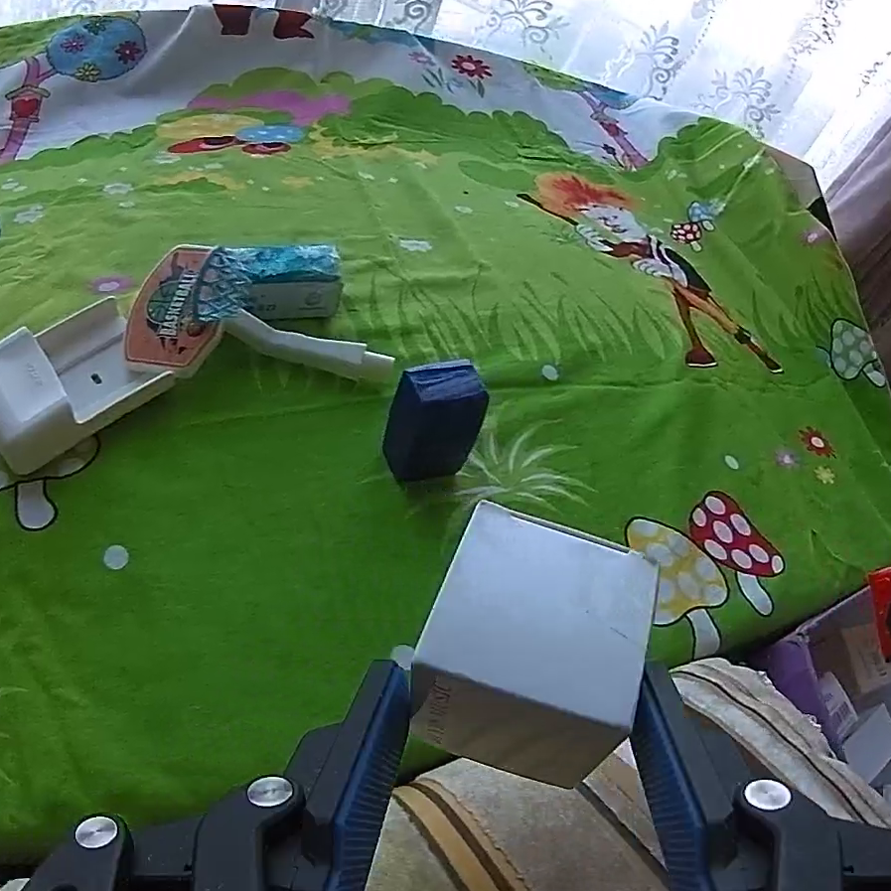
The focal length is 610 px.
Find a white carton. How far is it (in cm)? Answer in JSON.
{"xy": [540, 643], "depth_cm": 10.7}
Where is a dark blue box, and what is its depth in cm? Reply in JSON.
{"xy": [434, 422], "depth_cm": 22.6}
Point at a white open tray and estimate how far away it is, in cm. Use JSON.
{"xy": [60, 394], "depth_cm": 18.4}
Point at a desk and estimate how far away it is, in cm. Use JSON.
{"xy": [208, 624], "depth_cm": 19.1}
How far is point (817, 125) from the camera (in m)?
0.801
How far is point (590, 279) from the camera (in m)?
0.406
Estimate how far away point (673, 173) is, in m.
0.540
